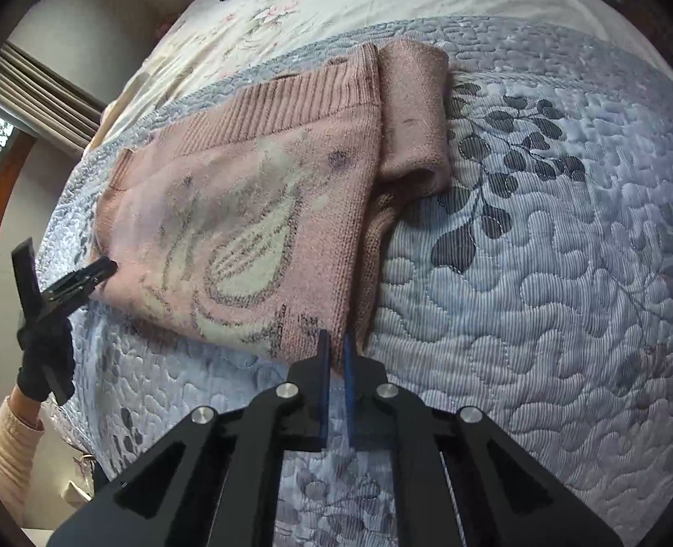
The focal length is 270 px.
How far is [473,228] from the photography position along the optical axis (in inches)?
5.38

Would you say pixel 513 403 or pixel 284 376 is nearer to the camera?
pixel 513 403

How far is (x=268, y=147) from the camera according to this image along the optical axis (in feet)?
0.633

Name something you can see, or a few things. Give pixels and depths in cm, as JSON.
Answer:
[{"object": "folded sleeve", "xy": [412, 116], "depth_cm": 14.7}]

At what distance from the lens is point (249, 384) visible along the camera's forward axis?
0.168m

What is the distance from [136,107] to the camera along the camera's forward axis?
0.470 m

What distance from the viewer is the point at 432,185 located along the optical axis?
0.152m

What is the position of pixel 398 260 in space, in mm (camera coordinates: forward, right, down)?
(152, 35, -7)

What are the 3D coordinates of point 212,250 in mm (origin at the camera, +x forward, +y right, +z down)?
(202, -100, -19)

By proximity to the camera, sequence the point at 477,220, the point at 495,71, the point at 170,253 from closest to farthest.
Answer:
the point at 477,220 → the point at 495,71 → the point at 170,253

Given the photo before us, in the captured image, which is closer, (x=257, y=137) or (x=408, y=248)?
(x=408, y=248)

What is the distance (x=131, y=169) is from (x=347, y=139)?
0.390 meters

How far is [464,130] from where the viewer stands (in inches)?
6.21

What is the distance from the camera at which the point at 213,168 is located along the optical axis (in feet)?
0.683

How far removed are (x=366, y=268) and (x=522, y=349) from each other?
3.77 inches

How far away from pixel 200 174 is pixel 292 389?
0.709 feet

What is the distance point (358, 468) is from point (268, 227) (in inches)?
6.38

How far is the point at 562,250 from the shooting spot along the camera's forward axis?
0.111 m
